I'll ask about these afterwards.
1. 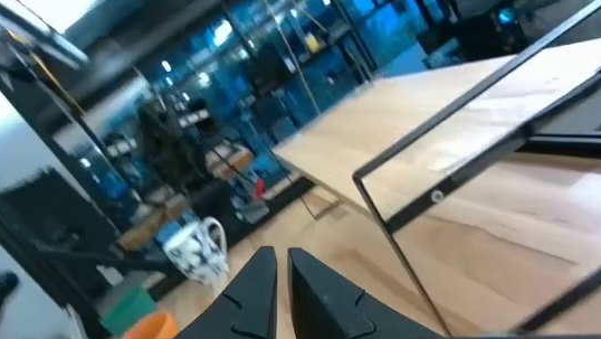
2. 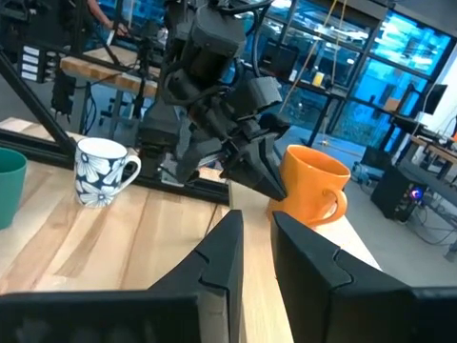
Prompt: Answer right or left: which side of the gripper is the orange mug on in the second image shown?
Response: right

